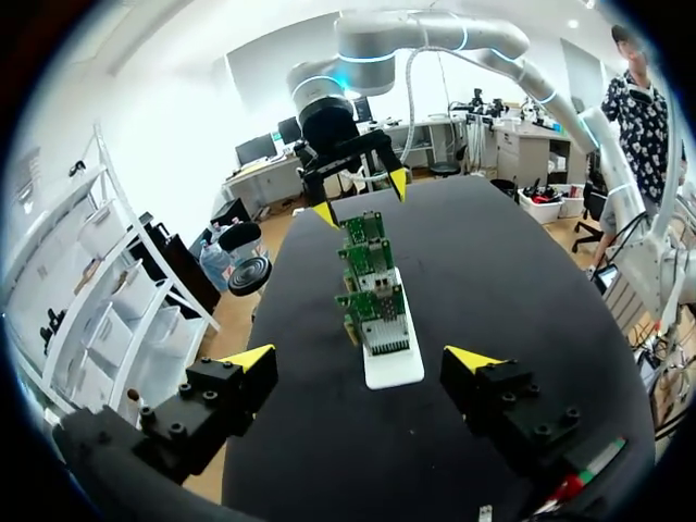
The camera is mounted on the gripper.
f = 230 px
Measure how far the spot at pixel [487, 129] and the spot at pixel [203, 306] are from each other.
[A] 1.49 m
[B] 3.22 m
B
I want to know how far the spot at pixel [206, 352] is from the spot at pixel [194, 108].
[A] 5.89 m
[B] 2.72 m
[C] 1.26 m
B
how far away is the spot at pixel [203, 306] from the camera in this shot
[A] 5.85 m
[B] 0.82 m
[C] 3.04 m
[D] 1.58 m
D
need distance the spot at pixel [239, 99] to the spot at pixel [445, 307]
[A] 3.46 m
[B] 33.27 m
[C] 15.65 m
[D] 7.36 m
A
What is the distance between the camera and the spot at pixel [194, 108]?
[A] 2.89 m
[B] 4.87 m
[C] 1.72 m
C
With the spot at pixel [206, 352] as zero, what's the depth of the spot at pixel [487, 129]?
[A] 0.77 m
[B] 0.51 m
B
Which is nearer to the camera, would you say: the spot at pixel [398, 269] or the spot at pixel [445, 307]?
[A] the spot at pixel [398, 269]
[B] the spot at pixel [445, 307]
B
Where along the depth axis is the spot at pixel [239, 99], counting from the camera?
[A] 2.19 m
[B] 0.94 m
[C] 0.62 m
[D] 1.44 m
A
